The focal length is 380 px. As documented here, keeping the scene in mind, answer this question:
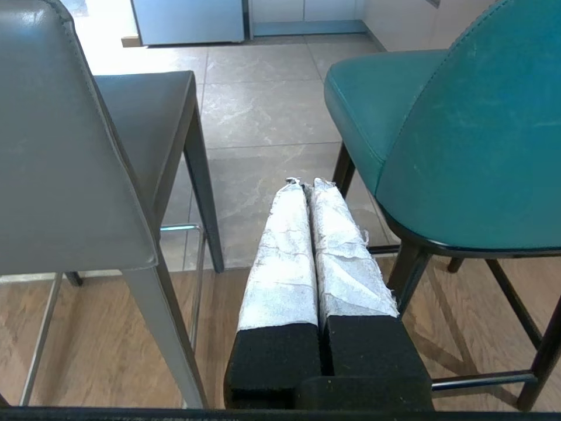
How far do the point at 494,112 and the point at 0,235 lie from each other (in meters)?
0.438

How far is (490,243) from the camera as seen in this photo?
397 mm

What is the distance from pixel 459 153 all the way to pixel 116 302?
94.7 centimetres

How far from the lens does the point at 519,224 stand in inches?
14.45

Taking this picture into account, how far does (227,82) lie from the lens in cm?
197.4

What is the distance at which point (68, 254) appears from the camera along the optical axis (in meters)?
0.378

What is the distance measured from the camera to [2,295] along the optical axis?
3.309ft

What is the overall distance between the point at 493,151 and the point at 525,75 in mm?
66

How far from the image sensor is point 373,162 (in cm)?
45.3

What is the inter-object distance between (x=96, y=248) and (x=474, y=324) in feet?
3.056

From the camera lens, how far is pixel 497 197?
342mm

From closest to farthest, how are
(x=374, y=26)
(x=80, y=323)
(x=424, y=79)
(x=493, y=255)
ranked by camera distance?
(x=493, y=255), (x=424, y=79), (x=80, y=323), (x=374, y=26)

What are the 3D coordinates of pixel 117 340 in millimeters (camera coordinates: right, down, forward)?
(-403, 320, 924)

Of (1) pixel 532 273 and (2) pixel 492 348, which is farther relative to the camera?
(1) pixel 532 273

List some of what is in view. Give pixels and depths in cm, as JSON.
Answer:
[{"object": "teal stool", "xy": [511, 128], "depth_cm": 28.6}, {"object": "grey stool", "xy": [14, 145], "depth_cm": 28.8}]

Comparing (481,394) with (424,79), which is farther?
(481,394)

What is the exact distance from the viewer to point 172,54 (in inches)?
88.10

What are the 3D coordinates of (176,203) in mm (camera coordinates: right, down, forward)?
(-356, -25, 1290)
